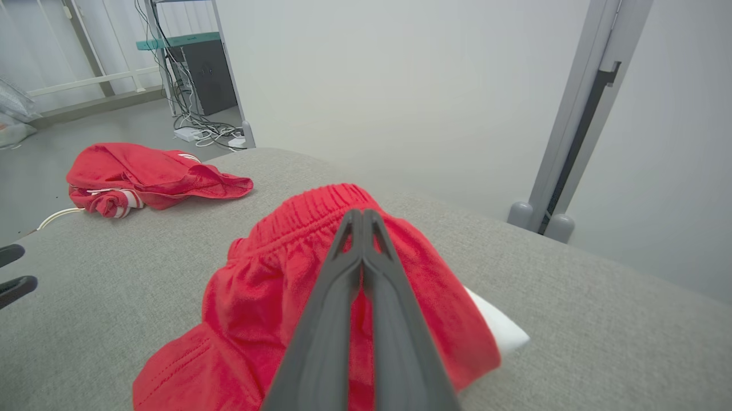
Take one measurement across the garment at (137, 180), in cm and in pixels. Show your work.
Real size ≈ 22.8 cm
Endpoints: (67, 180), (251, 180)
Size in pixels = 251 - 67 = 184 px
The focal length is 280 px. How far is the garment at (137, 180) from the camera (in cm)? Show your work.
Distance from the camera = focal length * real size / size in pixels = 280 * 22.8 / 184 = 34.7 cm
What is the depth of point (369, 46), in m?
0.60
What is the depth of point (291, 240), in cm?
11.4
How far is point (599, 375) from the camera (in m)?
0.17
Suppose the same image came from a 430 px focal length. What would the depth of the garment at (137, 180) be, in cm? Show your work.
Distance from the camera = focal length * real size / size in pixels = 430 * 22.8 / 184 = 53.3 cm
